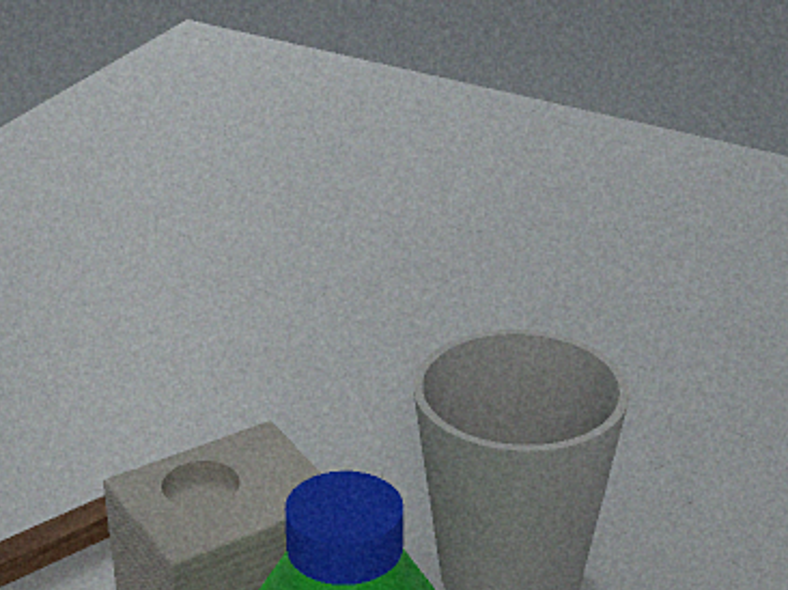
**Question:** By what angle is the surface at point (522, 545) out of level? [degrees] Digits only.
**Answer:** 82

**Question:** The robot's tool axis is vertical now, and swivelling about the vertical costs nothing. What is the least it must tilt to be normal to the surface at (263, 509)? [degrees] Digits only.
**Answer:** 0

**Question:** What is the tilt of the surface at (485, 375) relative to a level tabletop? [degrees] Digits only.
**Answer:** 82

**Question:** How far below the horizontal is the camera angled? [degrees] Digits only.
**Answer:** 31

